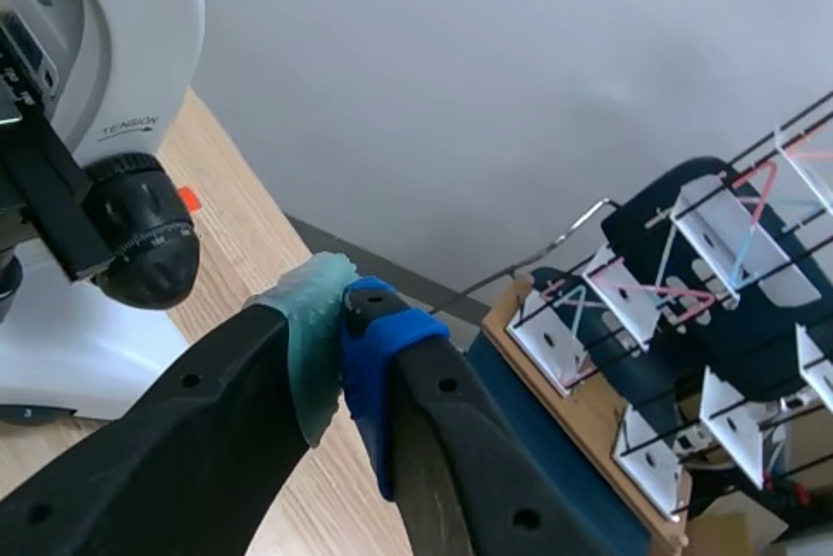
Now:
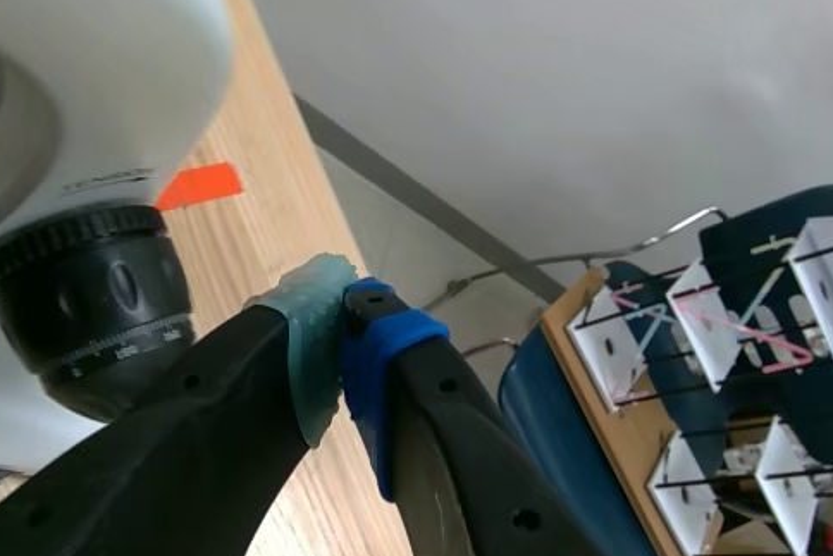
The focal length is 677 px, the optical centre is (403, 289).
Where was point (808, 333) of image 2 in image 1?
[710, 284]
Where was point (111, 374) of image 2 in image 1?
[148, 258]
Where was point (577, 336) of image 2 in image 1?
[518, 335]
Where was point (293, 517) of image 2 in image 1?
hidden
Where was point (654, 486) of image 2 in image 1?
[620, 455]
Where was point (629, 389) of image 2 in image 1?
[575, 373]
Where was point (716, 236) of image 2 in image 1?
[615, 223]
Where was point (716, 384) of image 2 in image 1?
[645, 344]
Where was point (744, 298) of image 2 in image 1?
[651, 270]
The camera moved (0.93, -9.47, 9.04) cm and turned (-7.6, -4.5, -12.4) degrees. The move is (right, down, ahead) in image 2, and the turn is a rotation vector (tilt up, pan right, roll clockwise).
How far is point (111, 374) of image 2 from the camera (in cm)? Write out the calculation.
In image 1: (148, 258)
Lens distortion: small
Without the rotation = (148, 258) rotated by (7.6, 4.5, 12.4) degrees = (224, 121)
Parallax in y = 121 − 374 = -253 px
Pixels from centre = 121 − 289 = -168 px
Depth = (focal length × move down − pixels from centre × move ahead) / parallax = (677 × (-9.47) − (-168) × 9.04) / (-253) = (-6411.19 − (-1518.72)) / (-253) = -4892.47 / (-253) = 19.3 cm
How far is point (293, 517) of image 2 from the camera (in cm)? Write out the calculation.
In image 1: hidden, so can't triangulate
Depth ≈ 36.6 cm
